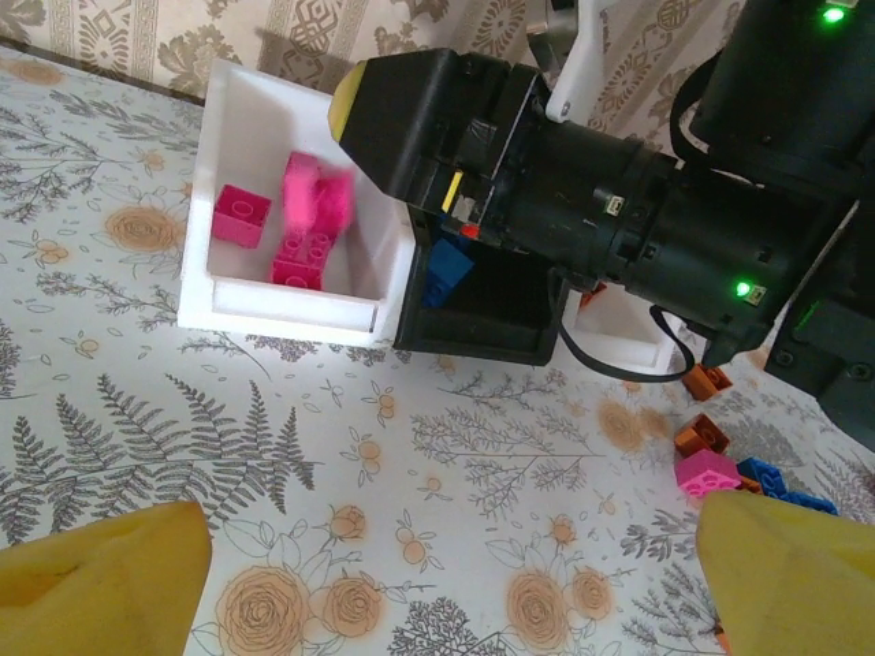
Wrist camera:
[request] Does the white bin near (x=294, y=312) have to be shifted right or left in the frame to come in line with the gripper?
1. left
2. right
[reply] 2
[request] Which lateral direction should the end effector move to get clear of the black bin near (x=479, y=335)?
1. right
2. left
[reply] 2
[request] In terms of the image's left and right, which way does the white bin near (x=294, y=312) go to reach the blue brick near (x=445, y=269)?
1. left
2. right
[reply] 2
